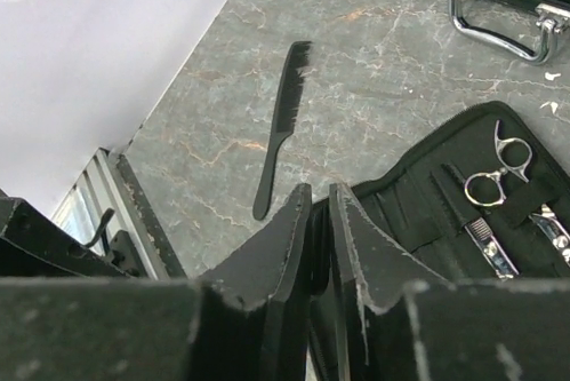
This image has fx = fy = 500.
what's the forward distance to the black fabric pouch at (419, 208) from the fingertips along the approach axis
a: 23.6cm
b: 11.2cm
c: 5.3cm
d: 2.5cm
b
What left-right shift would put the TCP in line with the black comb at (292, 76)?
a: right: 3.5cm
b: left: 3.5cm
b
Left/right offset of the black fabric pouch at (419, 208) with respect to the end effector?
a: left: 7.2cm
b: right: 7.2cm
b
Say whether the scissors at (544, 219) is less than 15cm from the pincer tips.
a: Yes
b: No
b
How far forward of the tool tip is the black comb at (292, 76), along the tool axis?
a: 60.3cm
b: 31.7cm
b
